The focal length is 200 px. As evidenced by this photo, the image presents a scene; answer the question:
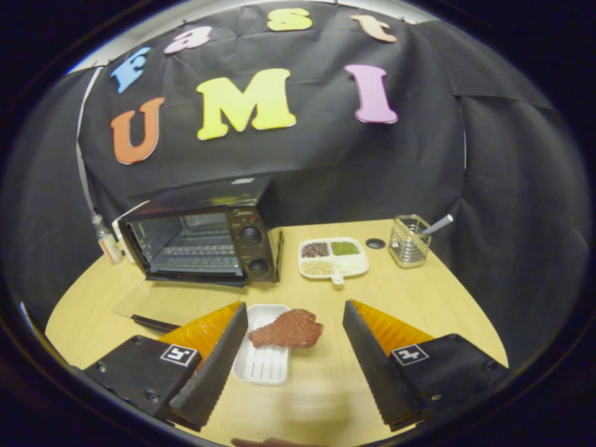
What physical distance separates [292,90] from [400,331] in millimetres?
755

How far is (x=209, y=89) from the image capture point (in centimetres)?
51.5

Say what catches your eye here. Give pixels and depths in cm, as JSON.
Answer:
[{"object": "toaster oven", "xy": [202, 239], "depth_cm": 51.0}, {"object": "food", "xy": [287, 328], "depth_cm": 22.1}, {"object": "white tray", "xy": [261, 365], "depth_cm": 19.9}]

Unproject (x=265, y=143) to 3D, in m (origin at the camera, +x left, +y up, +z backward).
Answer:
(0.109, 0.311, -0.617)

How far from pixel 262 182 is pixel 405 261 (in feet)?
1.257

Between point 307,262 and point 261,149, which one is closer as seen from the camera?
point 307,262

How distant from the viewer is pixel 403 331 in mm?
85

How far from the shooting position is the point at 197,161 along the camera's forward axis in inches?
24.67

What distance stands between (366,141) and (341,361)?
0.693m

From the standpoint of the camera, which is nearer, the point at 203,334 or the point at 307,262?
the point at 203,334

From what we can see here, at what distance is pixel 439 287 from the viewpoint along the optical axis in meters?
0.306

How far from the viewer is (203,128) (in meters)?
0.585

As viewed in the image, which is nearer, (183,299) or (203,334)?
(203,334)

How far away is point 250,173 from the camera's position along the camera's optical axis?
654 mm

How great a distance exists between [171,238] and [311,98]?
679 millimetres

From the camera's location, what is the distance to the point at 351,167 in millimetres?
646

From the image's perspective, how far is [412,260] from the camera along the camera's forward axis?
14.84 inches

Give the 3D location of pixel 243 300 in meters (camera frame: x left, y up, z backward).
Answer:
(0.104, -0.168, -0.348)
